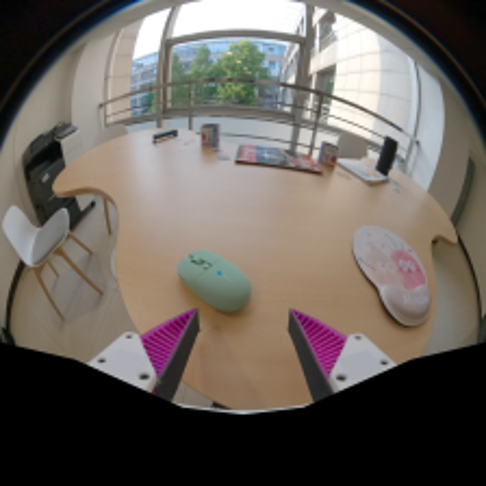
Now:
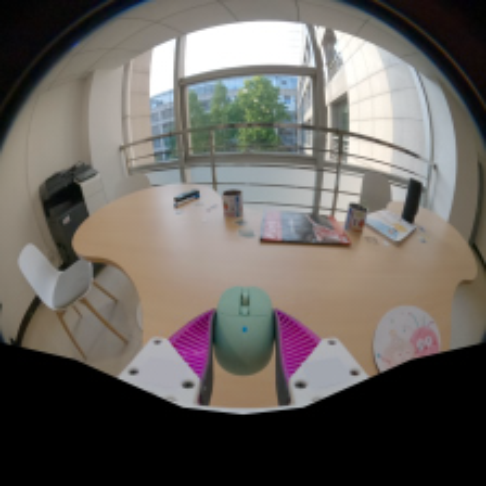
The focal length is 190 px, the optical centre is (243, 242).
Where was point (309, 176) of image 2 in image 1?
[285, 130]
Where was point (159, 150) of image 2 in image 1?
[137, 105]
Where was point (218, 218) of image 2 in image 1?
[195, 148]
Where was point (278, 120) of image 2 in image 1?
[260, 79]
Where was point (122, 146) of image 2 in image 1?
[102, 103]
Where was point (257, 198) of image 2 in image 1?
hidden
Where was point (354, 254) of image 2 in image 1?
[326, 182]
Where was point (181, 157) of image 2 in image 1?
[159, 109]
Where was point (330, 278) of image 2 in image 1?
[303, 192]
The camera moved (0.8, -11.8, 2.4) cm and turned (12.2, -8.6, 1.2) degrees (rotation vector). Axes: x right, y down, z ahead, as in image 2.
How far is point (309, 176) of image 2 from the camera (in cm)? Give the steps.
Same point in image 1: (285, 130)
Lens distortion: too large to triangulate
Depth by eye: about 184.3 cm
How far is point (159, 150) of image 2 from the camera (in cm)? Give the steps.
Same point in image 1: (137, 105)
Lens distortion: too large to triangulate
Depth by eye: about 211.3 cm
